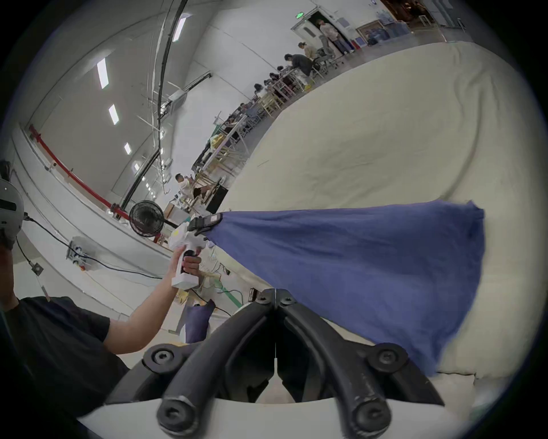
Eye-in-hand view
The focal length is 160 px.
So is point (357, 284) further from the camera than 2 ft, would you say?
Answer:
no
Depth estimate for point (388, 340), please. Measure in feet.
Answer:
0.5
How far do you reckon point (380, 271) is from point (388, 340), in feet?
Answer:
0.4
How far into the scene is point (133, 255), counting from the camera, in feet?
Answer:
5.1
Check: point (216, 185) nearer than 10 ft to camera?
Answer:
yes
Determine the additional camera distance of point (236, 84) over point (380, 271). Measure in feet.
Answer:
19.8
